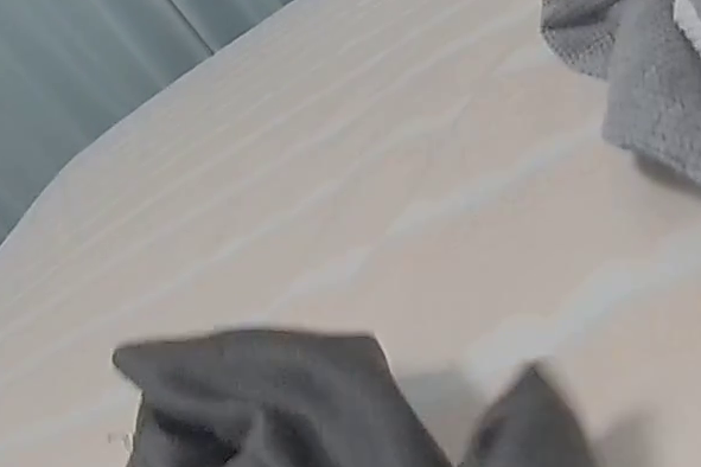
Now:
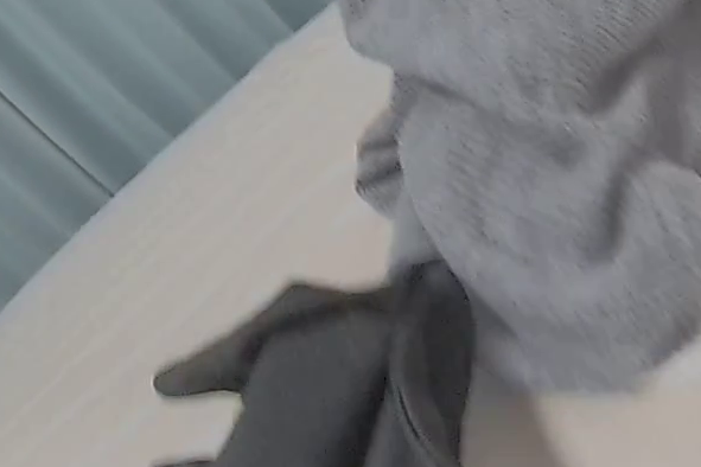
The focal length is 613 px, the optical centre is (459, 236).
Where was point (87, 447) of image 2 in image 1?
[173, 267]
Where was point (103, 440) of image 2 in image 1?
[192, 265]
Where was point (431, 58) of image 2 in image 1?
out of view
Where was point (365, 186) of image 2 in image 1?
[552, 29]
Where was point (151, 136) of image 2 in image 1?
[265, 1]
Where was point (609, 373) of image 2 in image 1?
out of view
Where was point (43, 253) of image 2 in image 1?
[138, 99]
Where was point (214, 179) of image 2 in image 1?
[343, 31]
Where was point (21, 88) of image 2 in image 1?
out of view
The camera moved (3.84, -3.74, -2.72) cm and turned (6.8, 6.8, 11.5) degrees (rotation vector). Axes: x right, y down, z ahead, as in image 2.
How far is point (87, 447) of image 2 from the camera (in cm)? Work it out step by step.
Same point in image 1: (173, 267)
Lens distortion: too large to triangulate
Depth ≈ 32.5 cm
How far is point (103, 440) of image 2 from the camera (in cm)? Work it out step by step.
Same point in image 1: (192, 265)
Lens distortion: too large to triangulate
Depth ≈ 31.6 cm
